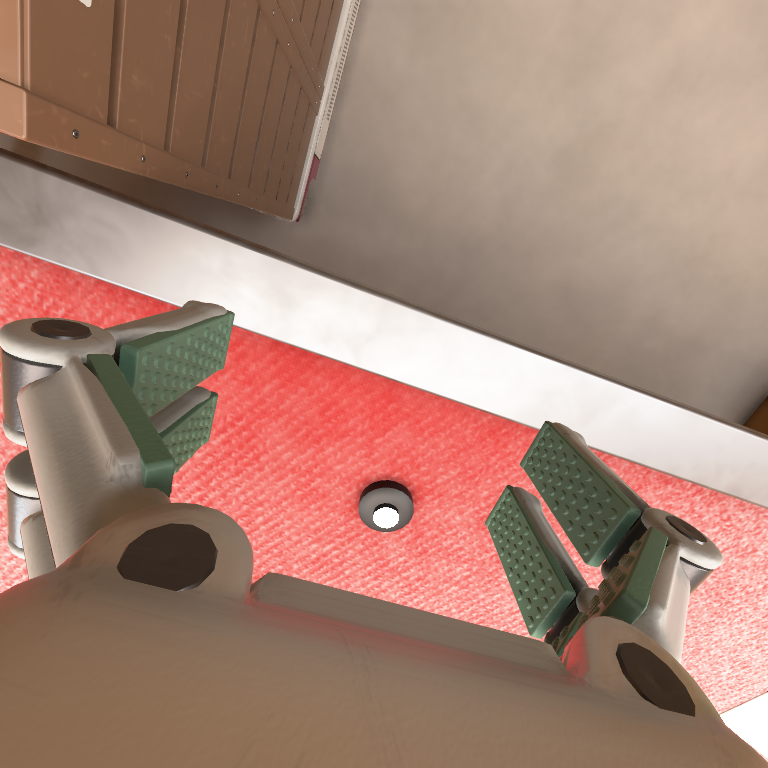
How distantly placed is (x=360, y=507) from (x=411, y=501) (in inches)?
2.52

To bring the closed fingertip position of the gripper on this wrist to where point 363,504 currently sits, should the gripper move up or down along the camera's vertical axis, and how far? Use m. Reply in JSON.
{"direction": "down", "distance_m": 0.132}

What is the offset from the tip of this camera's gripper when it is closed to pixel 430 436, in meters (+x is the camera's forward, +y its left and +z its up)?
(0.290, -0.059, -0.046)

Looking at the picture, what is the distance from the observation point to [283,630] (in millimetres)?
31

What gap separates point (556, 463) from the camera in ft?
0.37

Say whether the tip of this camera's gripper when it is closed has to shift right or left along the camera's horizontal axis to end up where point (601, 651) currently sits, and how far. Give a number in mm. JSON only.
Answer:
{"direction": "right", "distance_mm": 30}

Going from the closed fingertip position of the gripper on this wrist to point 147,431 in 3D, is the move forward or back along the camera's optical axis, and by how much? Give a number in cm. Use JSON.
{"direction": "back", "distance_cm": 7.8}

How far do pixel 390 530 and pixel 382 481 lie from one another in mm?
65

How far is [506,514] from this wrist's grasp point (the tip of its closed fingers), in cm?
5.9

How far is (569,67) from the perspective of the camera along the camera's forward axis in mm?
893

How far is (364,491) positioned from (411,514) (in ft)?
0.21

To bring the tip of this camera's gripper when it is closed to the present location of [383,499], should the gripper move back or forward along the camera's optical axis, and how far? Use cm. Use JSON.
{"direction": "forward", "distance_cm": 29.9}

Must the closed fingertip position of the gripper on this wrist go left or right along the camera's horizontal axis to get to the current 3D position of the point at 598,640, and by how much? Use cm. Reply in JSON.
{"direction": "right", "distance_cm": 3.0}

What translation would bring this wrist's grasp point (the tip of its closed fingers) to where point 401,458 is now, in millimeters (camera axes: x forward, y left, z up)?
(301, -25, -75)

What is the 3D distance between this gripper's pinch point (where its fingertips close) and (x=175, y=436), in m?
0.06

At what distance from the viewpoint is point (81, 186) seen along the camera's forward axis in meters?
0.30

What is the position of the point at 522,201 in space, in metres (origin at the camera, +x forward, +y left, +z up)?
(1.003, -0.398, 0.524)

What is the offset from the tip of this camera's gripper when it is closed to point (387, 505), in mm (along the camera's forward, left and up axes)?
(297, -8, -131)

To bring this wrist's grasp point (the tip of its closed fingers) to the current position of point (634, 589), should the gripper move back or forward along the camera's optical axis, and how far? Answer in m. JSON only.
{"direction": "back", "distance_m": 0.071}

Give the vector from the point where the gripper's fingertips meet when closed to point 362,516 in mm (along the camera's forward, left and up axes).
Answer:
(311, 24, -150)
